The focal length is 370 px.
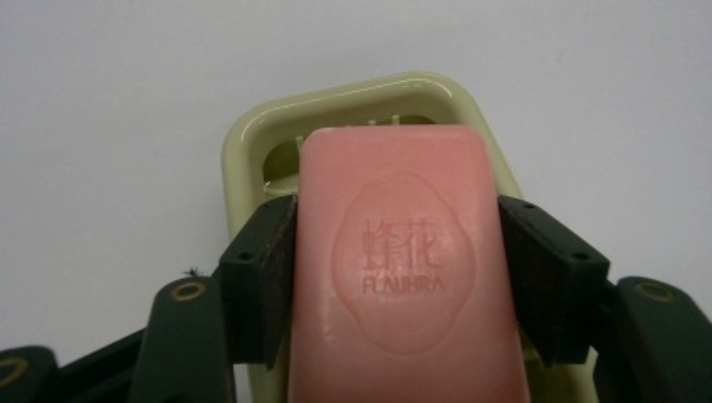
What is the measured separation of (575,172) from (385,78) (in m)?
0.09

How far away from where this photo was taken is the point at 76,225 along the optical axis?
0.14 metres

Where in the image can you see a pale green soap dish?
[252, 143]

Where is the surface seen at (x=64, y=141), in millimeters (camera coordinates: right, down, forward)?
(-124, -25, 154)

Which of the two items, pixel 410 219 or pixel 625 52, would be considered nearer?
pixel 410 219

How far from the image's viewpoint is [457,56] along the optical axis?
0.17m

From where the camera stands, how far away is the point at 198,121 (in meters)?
0.16

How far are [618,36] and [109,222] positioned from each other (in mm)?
239

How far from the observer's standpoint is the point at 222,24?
0.18 m

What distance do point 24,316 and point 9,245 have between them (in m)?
0.03

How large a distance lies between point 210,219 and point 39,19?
147mm

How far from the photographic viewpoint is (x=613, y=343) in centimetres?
6.3

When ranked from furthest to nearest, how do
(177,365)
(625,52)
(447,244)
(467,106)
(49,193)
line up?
(625,52), (49,193), (467,106), (447,244), (177,365)

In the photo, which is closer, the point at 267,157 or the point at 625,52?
the point at 267,157

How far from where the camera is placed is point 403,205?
3.05 inches

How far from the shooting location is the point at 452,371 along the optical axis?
0.07 m

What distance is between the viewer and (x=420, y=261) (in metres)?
0.07

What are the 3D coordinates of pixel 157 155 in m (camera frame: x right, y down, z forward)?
(-0.083, -0.019, 0.151)
